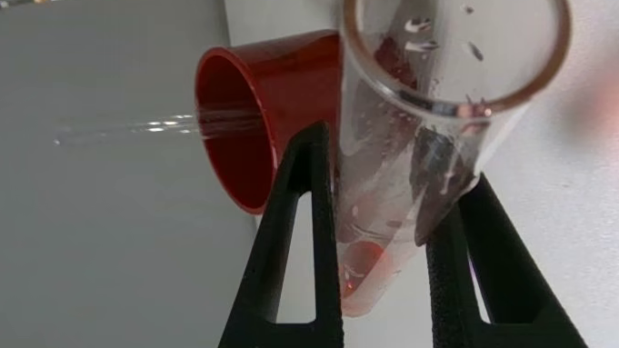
Seen from the camera, of the spot at [1, 3] and the spot at [169, 226] the further one is the spot at [169, 226].
The real-world distance between the spot at [56, 265] and the spot at [151, 254] is approximately 0.07 meters.
The distance from the camera to the spot at [151, 254] is 0.48 meters.
The straight-line distance between the spot at [144, 9] and the spot at [169, 226] is 0.17 meters.
